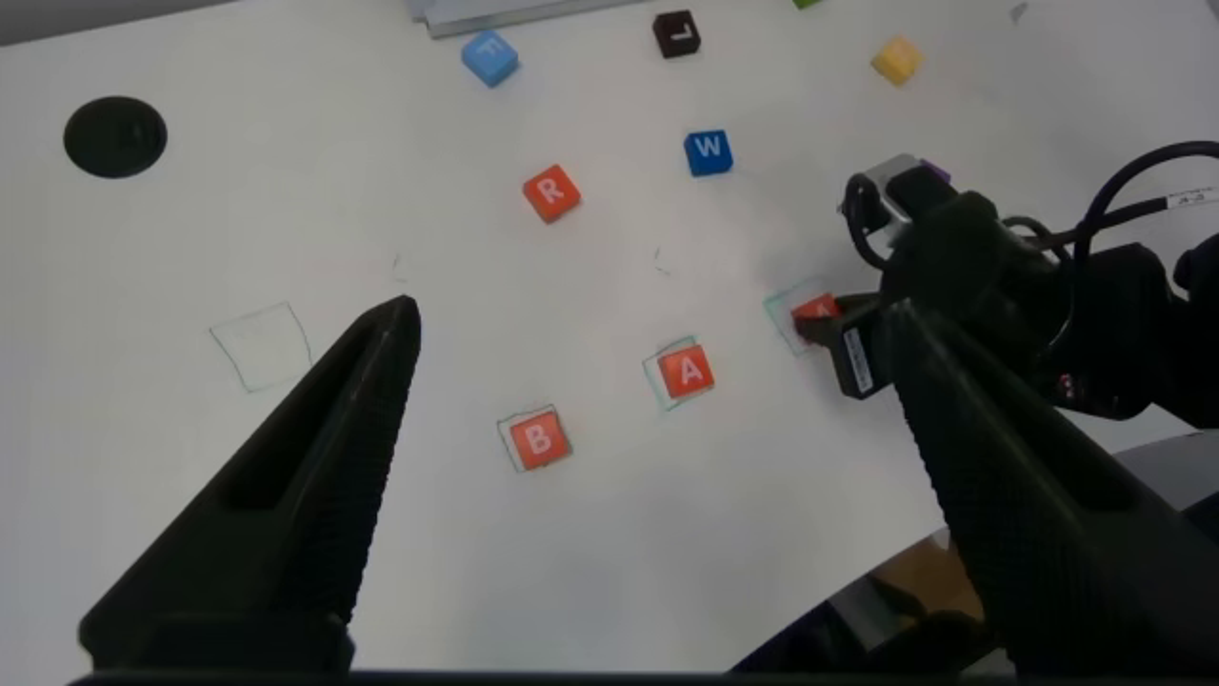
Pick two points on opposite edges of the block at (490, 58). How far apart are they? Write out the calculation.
True span ≈ 3.5 cm
Endpoints: (472, 40), (507, 75)
Span in pixels = sqrt((507 - 472)^2 + (75 - 40)^2) = 49 px
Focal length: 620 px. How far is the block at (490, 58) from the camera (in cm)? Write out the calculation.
Distance from the camera = focal length * true span / span in pixels = 620 * 3.5 / 49 = 44.3 cm
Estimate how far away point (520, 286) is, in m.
0.432
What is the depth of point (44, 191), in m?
0.386
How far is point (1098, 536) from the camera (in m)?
0.076
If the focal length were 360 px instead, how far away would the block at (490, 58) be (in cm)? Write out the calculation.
Distance from the camera = focal length * true span / span in pixels = 360 * 3.5 / 49 = 25.7 cm
